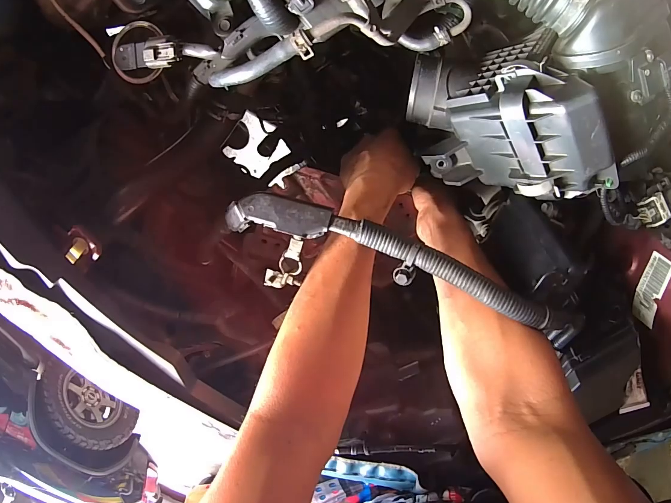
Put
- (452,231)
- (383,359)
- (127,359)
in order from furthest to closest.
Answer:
1. (383,359)
2. (452,231)
3. (127,359)

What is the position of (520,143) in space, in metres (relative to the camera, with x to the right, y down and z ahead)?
(0.150, -0.087, 0.263)

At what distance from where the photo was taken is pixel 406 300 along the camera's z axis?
62.9cm

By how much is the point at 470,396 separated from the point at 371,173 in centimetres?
23.5

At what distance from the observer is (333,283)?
32.6 centimetres

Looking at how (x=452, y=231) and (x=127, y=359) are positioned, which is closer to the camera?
(x=127, y=359)

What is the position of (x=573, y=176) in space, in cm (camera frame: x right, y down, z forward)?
(20.0, -6.1, 25.9)

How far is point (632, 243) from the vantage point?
33.7 cm

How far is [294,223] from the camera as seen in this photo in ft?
1.000

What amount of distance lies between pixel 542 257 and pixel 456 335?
0.377 feet

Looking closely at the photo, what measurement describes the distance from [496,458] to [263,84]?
429mm

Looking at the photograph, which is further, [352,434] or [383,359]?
[383,359]

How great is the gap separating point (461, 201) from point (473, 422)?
33.3 cm

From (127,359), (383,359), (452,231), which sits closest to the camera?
(127,359)

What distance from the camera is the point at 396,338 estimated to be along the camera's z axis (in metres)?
0.596

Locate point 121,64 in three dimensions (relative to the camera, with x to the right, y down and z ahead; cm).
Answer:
(-18.3, -15.9, 24.8)

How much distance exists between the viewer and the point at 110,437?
6.511 feet

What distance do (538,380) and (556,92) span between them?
230mm

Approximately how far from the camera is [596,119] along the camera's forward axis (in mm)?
213

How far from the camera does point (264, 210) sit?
0.307 metres

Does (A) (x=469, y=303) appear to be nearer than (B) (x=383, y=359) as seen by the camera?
Yes

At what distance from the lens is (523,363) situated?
0.256 metres

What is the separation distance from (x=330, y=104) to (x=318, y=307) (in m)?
0.360
